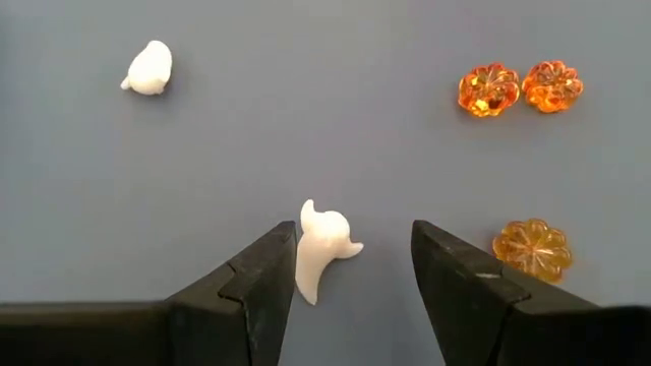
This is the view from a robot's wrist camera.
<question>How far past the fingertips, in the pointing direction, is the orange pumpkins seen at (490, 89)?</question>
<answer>roughly 4.5 centimetres</answer>
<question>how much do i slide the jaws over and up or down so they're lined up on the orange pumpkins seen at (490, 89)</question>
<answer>right by 6.0 centimetres, up by 4.4 centimetres</answer>
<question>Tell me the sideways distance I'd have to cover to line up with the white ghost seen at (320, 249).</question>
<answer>left by 1.1 centimetres</answer>
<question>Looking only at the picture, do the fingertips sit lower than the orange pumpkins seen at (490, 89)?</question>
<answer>yes</answer>
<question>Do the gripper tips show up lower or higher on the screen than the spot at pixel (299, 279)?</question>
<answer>higher</answer>
